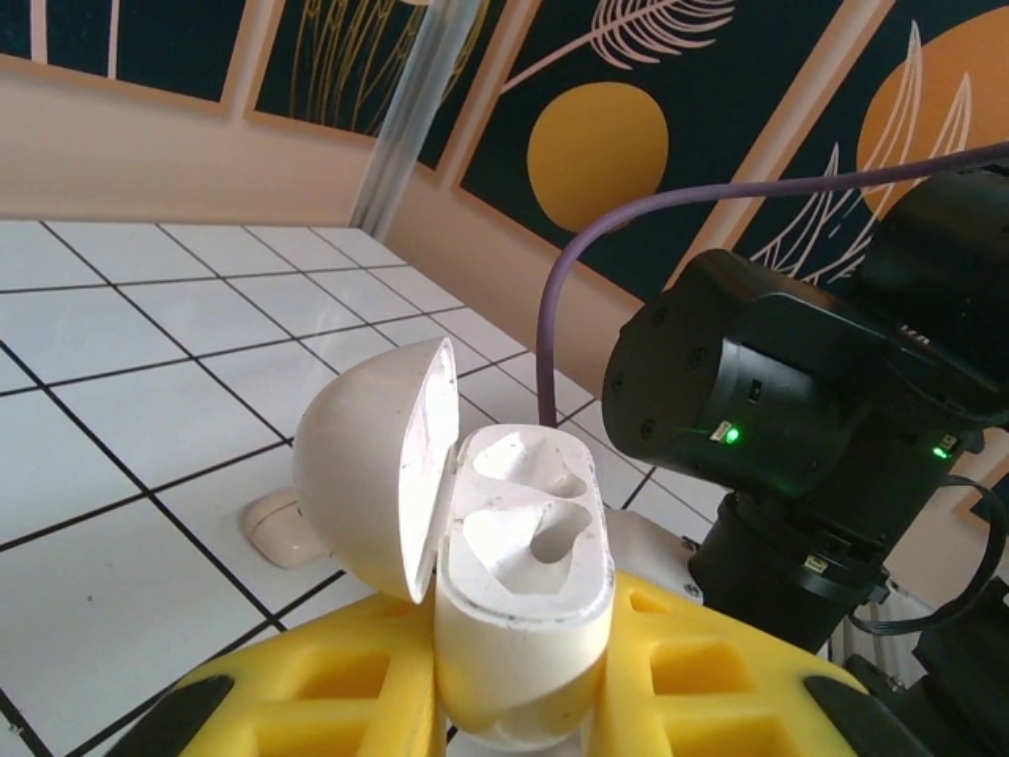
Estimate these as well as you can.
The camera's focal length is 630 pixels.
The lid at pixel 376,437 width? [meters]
0.019
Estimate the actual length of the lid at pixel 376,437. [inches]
1.1
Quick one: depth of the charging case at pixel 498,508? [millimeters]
77
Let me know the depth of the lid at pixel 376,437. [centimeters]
6.8
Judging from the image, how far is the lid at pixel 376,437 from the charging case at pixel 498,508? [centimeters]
1.8
